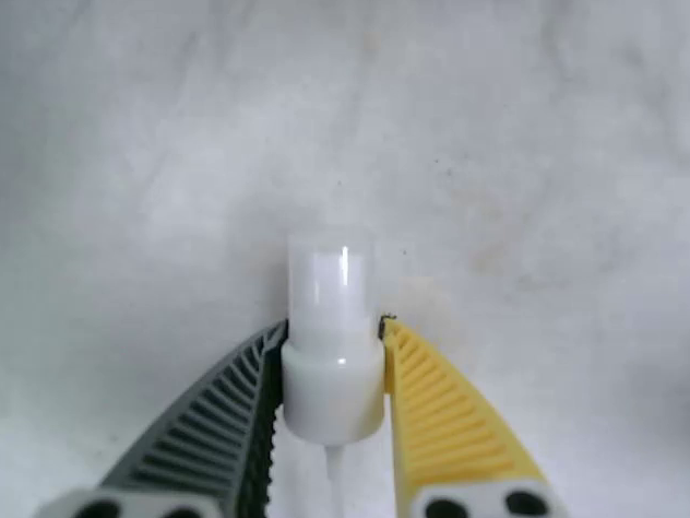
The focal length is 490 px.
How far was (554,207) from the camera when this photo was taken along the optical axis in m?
0.137

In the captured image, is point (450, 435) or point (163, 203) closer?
point (450, 435)

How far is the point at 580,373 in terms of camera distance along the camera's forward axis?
0.494 ft

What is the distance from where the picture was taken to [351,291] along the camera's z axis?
112 mm

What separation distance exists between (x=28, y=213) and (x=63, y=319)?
0.031m

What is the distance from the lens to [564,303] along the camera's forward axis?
5.70 inches

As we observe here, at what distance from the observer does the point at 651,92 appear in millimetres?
128

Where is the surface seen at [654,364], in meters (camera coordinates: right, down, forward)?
(0.094, 0.032, 0.149)

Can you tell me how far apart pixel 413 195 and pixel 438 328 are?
0.041m

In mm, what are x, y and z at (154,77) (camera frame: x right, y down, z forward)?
(-48, -46, 125)

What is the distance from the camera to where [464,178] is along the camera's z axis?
0.134 metres

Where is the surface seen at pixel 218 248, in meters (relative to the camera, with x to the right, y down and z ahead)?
(-0.036, -0.003, 0.139)

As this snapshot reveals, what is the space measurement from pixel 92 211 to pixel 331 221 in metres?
0.065

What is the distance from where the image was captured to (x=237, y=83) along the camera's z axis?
125 millimetres

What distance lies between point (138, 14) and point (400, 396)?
109 mm

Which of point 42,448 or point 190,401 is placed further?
point 42,448

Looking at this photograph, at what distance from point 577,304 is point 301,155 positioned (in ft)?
0.297

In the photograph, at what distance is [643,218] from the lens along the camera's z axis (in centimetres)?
13.7

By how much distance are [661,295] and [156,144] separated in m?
0.147

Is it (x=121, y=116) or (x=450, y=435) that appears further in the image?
(x=121, y=116)

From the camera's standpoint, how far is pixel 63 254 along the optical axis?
137mm
